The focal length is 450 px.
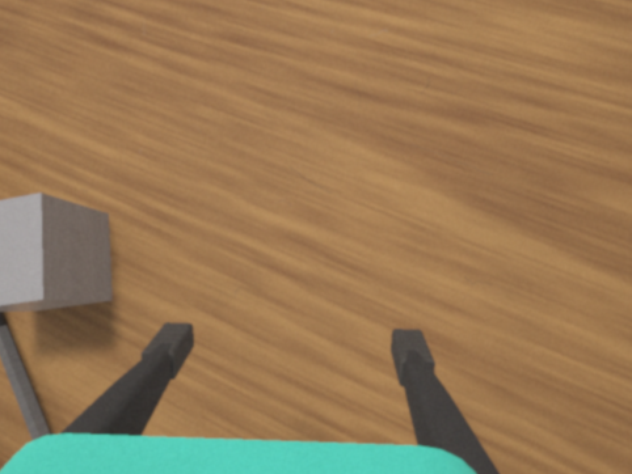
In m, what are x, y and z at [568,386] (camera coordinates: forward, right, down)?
(0.206, 0.115, 0.068)

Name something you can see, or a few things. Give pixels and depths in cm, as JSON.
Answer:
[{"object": "pencil", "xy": [17, 375], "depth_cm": 24.8}, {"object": "block", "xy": [42, 254], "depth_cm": 20.8}]

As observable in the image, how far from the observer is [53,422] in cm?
24.9

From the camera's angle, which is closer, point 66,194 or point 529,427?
point 529,427

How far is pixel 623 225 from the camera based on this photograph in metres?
0.211

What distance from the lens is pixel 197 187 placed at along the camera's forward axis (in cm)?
25.4

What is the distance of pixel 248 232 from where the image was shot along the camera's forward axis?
0.244 meters

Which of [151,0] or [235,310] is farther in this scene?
[151,0]

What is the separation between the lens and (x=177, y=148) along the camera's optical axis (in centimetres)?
26.0

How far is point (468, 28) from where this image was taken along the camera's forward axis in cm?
23.8

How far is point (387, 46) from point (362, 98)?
3.2 cm

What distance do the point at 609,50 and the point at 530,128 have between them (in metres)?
0.055

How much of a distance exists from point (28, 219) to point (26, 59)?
0.462ft

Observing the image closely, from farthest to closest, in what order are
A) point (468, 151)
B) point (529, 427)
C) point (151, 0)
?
1. point (151, 0)
2. point (468, 151)
3. point (529, 427)

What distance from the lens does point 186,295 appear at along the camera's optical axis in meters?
0.246

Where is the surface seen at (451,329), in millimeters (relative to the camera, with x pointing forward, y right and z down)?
(218, 66, 45)

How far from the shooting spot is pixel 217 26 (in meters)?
0.267

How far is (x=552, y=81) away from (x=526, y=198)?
0.203 ft
